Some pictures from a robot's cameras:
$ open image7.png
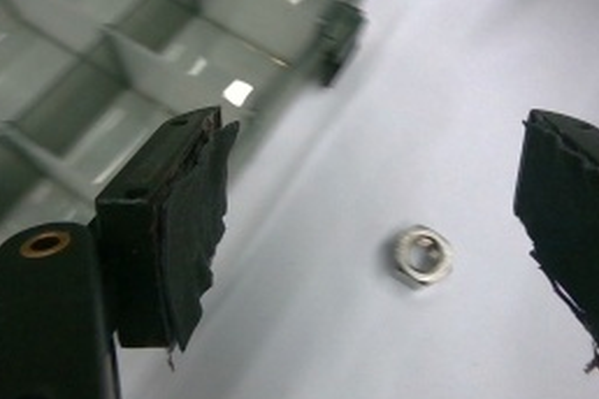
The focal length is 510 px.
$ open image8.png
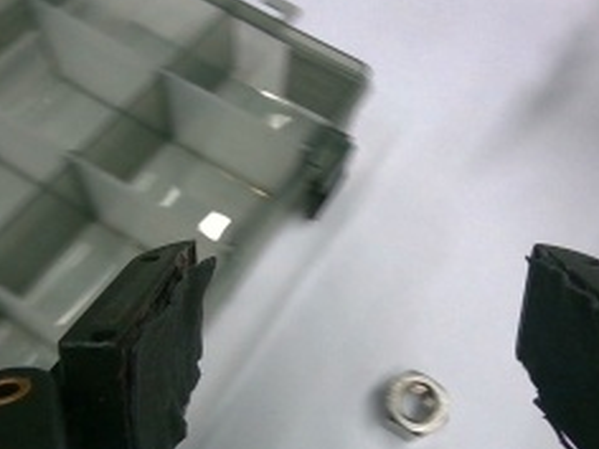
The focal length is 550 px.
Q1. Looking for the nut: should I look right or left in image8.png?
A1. Right.

